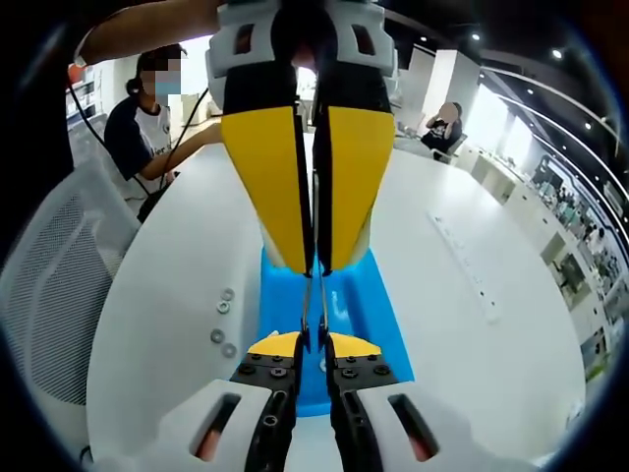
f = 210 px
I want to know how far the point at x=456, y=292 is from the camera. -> 271 mm
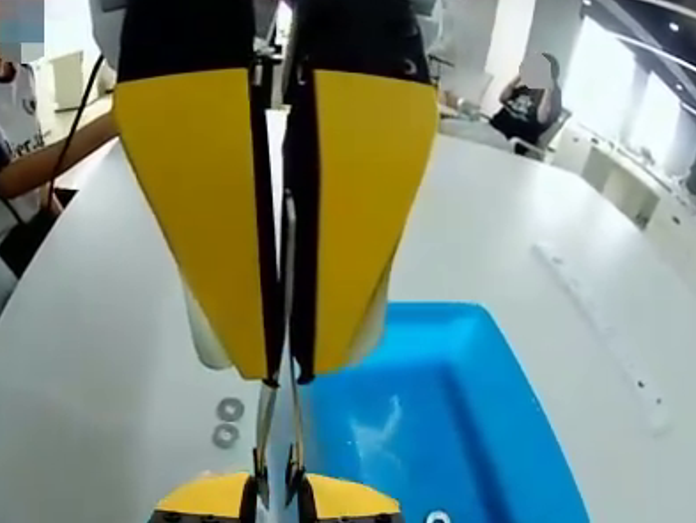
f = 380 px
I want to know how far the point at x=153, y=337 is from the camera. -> 220 mm
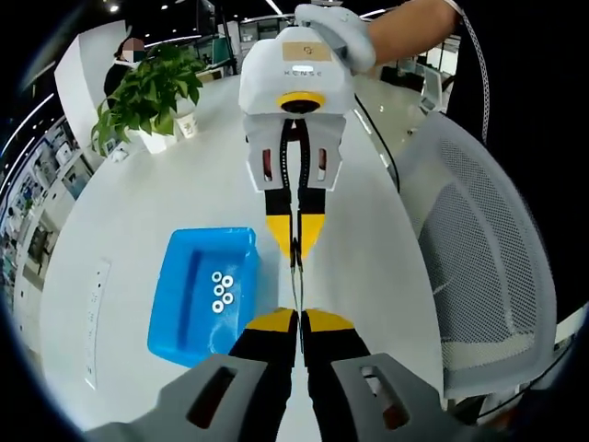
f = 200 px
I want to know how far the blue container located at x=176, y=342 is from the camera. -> 176 mm
